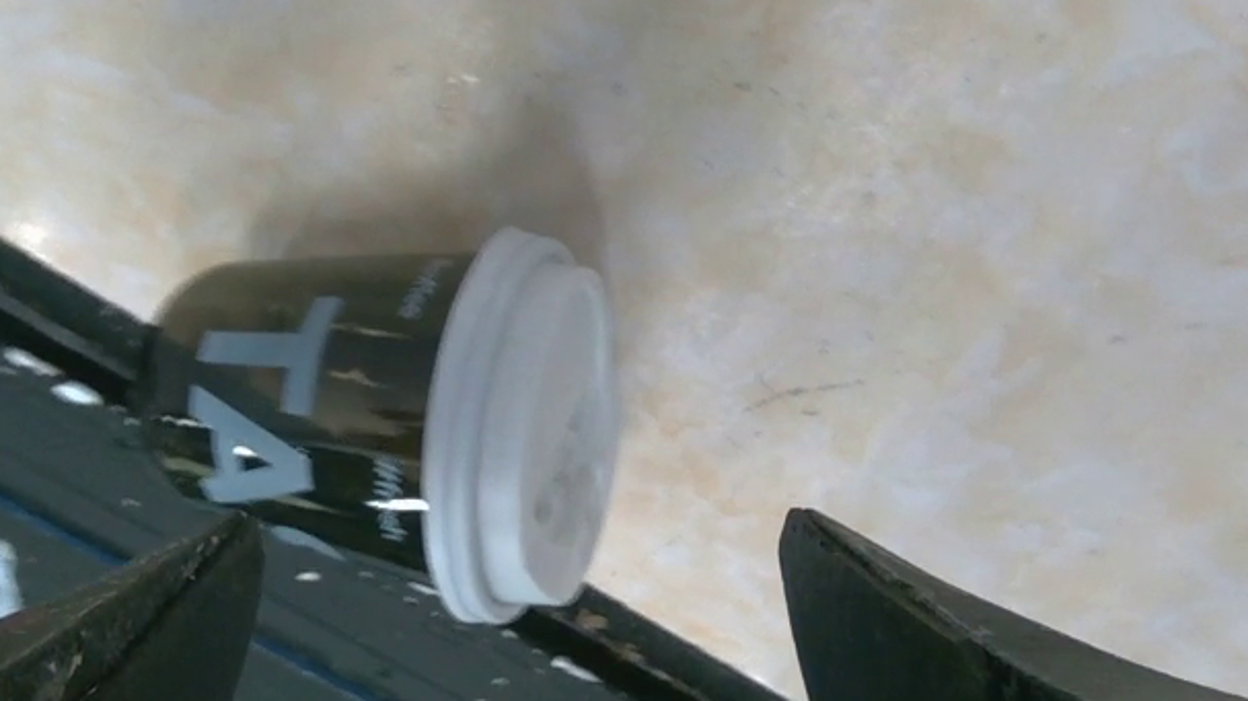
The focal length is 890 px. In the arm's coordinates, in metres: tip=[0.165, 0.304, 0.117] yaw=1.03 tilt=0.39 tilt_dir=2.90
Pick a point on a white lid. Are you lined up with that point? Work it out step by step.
White lid: at (521, 430)
Spot straight below the gripper: (536, 454)
Offset right in the image ≈ -0.003 m
Offset up in the image ≈ 0.005 m
Image right, in the arm's axes = (cos(yaw), sin(yaw)) = (cos(1.03), sin(1.03)) = (0.515, 0.857)
Image up, in the arm's axes = (-sin(yaw), cos(yaw)) = (-0.857, 0.515)
Move = offset right × image right + offset up × image up = -0.003 × (0.515, 0.857) + 0.005 × (-0.857, 0.515) = (-0.006, 0.000) m
Target = tip + move = (0.165, 0.304) + (-0.006, 0.000) = (0.159, 0.304) m
Length of the move = √((-0.006)² + 0.000²) = 0.006 m
Lined up (within 0.02 m)? 0.006 < 0.02, so yes
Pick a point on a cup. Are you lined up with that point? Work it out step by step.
Cup: at (381, 406)
Spot straight below the gripper: (536, 454)
Offset right in the image ≈ -0.031 m
Offset up in the image ≈ 0.006 m
Image right, in the arm's axes = (cos(yaw), sin(yaw)) = (cos(1.03), sin(1.03)) = (0.515, 0.857)
Image up, in the arm's axes = (-sin(yaw), cos(yaw)) = (-0.857, 0.515)
Move = offset right × image right + offset up × image up = -0.031 × (0.515, 0.857) + 0.006 × (-0.857, 0.515) = (-0.021, -0.023) m
Target = tip + move = (0.165, 0.304) + (-0.021, -0.023) = (0.144, 0.281) m
Length of the move = √((-0.021)² + (-0.023)²) = 0.031 m
Lined up (within 0.02 m)? 0.031 ≥ 0.02, so no
